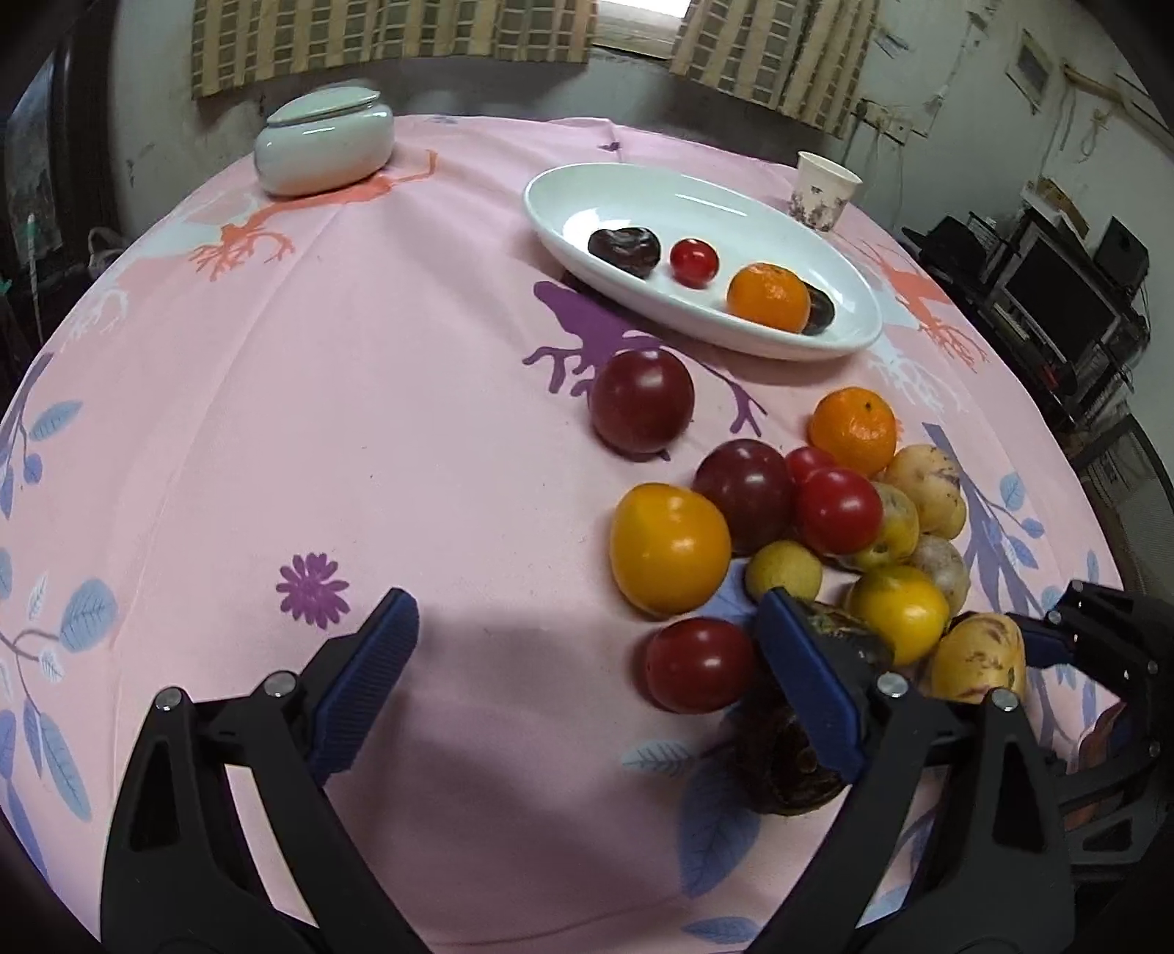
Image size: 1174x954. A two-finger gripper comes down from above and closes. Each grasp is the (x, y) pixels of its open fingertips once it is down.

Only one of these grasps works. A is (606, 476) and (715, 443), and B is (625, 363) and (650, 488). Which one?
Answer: B

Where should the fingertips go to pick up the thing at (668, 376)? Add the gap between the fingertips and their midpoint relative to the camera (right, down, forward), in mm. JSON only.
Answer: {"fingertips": [[569, 415], [699, 423]], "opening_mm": 53, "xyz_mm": [19, -18, 174]}

